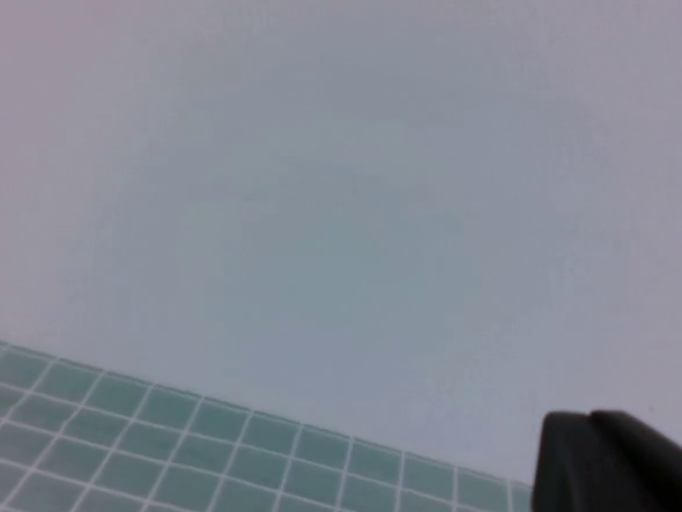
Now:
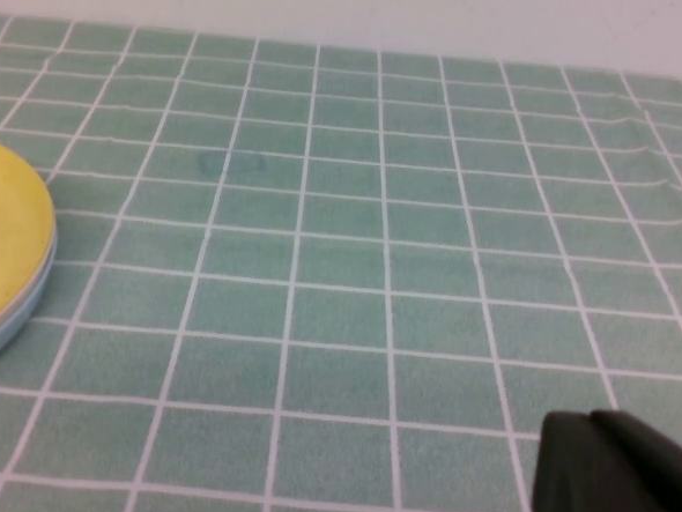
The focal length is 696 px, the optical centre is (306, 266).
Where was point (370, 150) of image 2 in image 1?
out of view
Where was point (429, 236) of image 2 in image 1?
out of view
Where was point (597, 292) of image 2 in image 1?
out of view
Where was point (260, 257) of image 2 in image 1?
out of view
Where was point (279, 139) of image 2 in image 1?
out of view
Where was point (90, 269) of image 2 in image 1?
out of view
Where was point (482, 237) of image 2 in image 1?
out of view
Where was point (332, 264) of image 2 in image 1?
out of view
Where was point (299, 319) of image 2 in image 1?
out of view
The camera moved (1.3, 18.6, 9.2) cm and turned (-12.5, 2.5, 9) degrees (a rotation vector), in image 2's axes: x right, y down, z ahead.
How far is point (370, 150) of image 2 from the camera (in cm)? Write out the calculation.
Match in image 1: out of view, so can't triangulate
Estimated depth ~ 42.2 cm
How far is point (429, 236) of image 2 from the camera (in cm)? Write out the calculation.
Match in image 1: out of view, so can't triangulate
Estimated depth ~ 36.6 cm
